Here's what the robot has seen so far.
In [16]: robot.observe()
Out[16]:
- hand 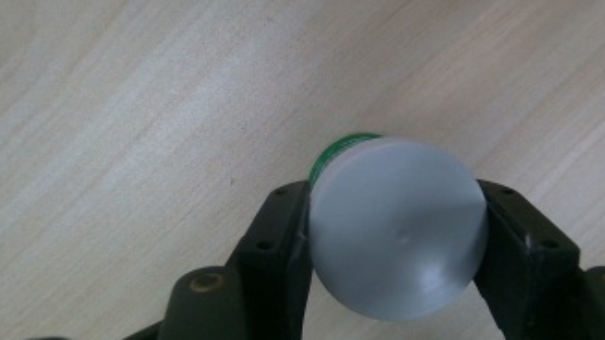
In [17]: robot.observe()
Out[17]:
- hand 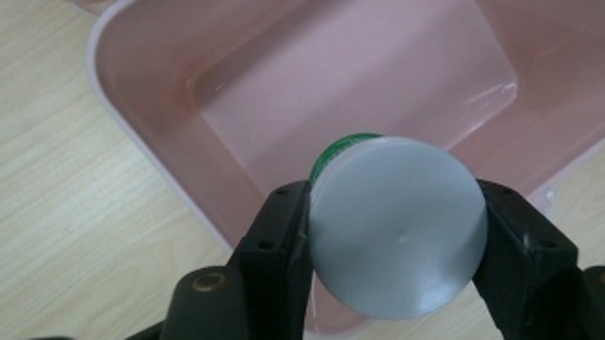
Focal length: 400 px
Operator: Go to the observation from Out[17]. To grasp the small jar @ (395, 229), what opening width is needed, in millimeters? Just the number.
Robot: 39
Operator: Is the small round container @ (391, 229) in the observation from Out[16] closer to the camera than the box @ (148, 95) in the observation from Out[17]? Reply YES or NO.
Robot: YES
